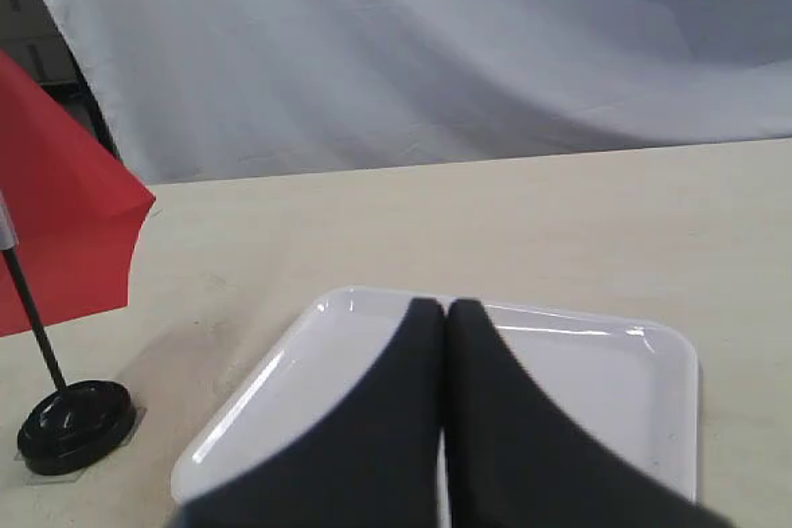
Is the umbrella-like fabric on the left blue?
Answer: No, it's red.
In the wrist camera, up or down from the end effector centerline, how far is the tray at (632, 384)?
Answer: down by 0.171 m
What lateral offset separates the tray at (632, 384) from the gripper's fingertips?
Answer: right by 0.119 m
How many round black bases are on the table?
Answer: There is one round black base.
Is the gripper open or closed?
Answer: Closed, or very nearly.
